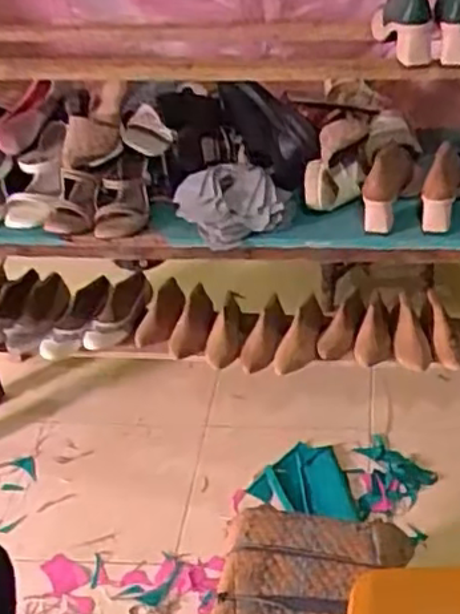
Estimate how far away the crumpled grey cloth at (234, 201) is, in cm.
135.0
